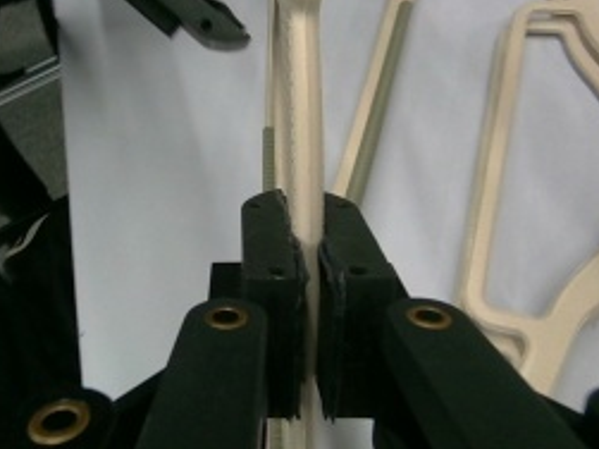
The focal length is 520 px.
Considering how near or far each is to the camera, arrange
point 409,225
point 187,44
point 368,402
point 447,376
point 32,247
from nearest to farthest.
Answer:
point 447,376 < point 368,402 < point 409,225 < point 187,44 < point 32,247

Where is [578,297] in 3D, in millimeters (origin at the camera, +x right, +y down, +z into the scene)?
(94, 24, 186)

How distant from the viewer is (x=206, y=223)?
0.789ft

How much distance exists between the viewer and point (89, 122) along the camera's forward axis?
0.29 metres

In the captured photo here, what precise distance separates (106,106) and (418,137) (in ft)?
0.58

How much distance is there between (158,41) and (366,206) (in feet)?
0.57

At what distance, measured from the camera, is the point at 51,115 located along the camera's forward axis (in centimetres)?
128.6

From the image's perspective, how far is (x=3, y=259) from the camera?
15.46 inches

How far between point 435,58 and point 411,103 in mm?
28

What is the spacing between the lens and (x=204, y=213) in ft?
0.80

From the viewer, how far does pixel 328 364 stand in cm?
8.6

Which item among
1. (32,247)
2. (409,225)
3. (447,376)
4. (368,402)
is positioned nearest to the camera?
(447,376)

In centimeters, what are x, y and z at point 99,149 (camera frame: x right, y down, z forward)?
(-11.2, -4.2, 27.7)

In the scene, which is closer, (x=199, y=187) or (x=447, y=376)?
(x=447, y=376)

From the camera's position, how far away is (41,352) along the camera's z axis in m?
0.33

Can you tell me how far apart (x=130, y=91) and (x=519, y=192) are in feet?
0.69

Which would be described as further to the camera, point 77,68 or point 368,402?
point 77,68

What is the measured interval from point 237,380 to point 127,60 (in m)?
0.29

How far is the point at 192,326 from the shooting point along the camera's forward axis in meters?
0.07

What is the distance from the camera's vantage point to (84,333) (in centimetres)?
22.9

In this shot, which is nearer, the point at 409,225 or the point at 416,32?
the point at 409,225

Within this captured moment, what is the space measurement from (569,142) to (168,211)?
17.7cm

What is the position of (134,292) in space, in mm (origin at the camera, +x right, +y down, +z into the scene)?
(-76, 31, 233)
